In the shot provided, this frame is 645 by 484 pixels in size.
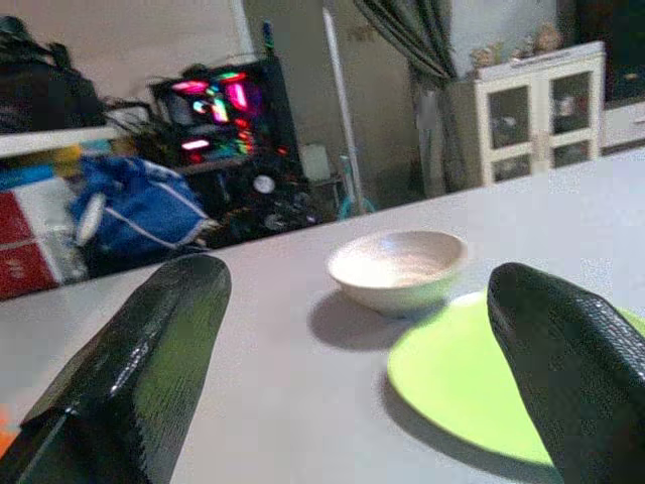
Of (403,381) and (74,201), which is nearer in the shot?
(403,381)

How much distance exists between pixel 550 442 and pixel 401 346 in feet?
0.961

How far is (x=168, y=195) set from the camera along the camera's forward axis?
906 mm

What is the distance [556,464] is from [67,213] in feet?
3.360

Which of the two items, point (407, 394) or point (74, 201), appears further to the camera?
point (74, 201)

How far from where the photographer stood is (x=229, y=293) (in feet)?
0.343

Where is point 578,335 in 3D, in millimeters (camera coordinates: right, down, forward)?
(42, 16, 68)

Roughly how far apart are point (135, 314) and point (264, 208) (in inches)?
40.57

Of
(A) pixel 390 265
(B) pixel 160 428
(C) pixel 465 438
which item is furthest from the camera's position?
(A) pixel 390 265

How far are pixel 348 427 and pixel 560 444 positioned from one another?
0.845ft

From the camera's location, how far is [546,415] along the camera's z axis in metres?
0.079

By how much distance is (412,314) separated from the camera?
42.8cm

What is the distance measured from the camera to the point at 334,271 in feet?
1.473

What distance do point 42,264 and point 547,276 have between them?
946mm

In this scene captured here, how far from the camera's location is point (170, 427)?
71mm

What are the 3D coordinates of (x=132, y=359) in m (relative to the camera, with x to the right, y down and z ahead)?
(-0.029, 0.018, 0.061)

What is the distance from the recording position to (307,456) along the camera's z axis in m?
0.293

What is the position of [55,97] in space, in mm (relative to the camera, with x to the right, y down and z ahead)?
(-634, -334, 948)

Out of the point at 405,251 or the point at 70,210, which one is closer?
the point at 405,251

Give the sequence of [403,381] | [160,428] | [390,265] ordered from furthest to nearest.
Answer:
1. [390,265]
2. [403,381]
3. [160,428]

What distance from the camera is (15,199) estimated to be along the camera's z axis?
0.772m

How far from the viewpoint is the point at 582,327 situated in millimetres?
68

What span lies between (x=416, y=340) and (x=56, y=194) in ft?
2.832
